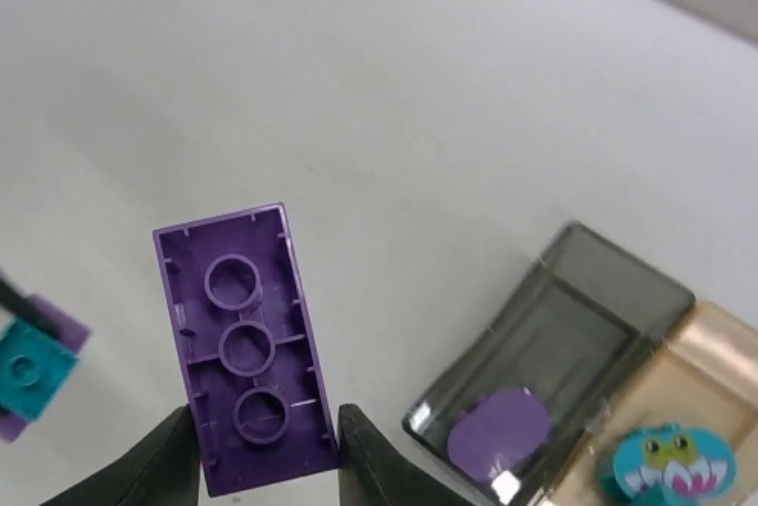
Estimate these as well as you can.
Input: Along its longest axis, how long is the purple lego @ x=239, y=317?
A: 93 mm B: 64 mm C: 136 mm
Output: B
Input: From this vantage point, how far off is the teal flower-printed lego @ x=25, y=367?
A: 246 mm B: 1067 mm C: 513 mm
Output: A
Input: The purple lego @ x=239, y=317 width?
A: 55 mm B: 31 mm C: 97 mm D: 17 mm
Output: B
